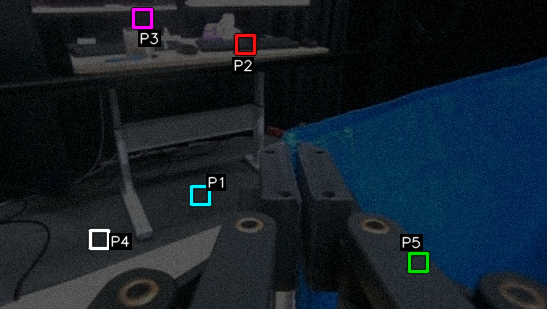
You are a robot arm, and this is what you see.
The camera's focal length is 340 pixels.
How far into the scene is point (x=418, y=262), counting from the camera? 0.06 m.
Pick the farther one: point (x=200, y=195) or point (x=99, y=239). Point (x=200, y=195).
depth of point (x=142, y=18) 1.64 m.
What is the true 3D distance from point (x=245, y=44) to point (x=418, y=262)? 1.42 m.
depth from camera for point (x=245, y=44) 1.39 m.
